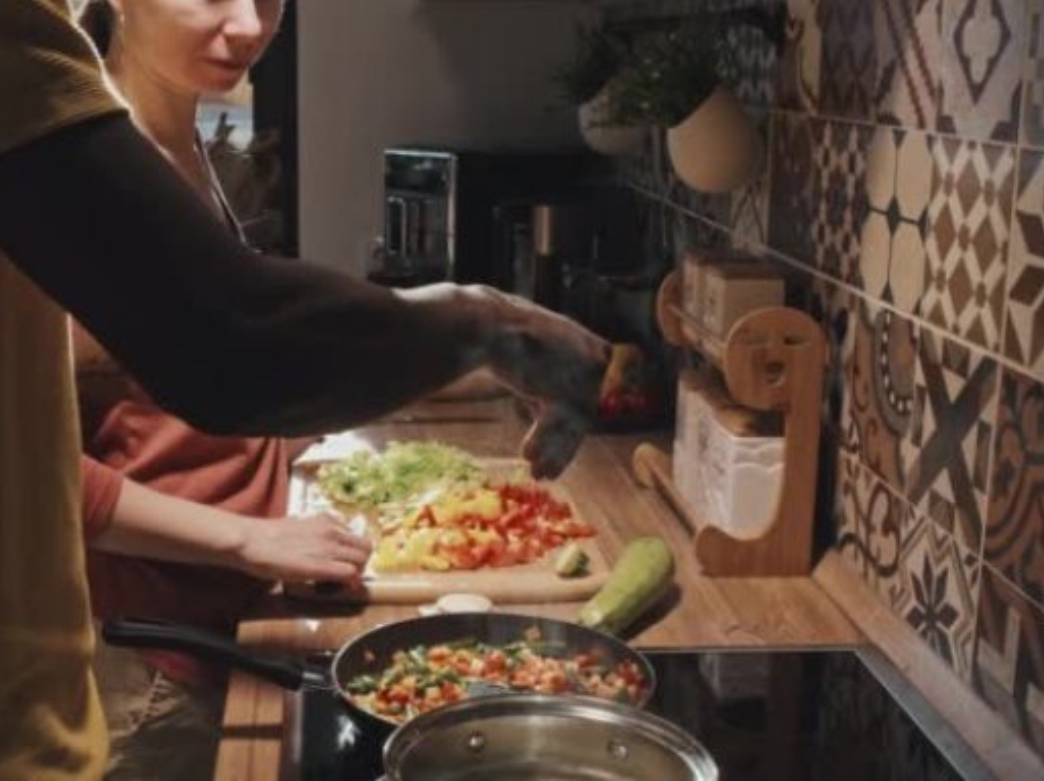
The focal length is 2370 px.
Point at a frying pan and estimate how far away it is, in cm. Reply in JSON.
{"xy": [383, 649], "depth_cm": 206.8}
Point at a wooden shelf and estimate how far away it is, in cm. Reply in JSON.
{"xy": [764, 385], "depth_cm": 225.4}
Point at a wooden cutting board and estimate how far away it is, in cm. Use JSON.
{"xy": [450, 580], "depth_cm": 228.0}
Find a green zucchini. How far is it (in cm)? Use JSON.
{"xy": [631, 586], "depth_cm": 215.7}
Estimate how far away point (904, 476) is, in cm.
211.8
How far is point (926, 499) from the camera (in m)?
2.07
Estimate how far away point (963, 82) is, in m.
1.97
